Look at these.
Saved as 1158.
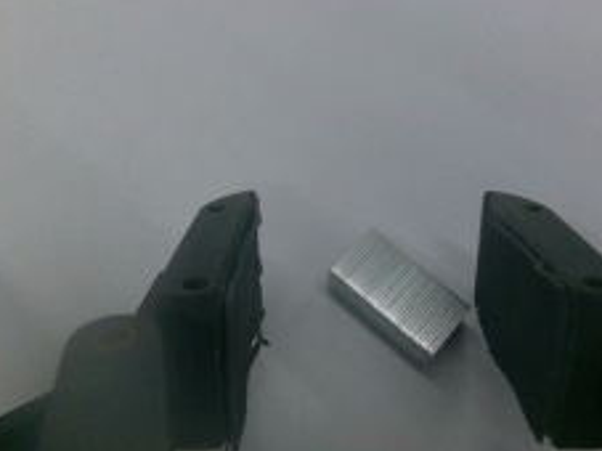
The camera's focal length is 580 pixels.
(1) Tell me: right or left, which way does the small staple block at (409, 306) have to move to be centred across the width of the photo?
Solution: Left.
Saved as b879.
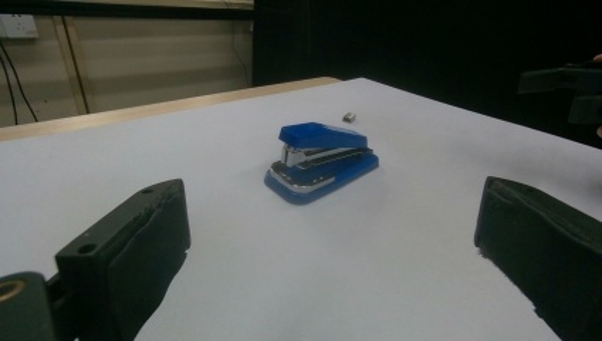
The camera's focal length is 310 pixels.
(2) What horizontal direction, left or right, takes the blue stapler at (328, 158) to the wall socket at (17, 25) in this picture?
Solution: Left.
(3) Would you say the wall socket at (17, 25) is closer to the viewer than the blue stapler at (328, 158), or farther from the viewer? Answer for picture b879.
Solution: Farther.
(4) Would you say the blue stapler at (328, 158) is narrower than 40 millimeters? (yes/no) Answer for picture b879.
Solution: No.
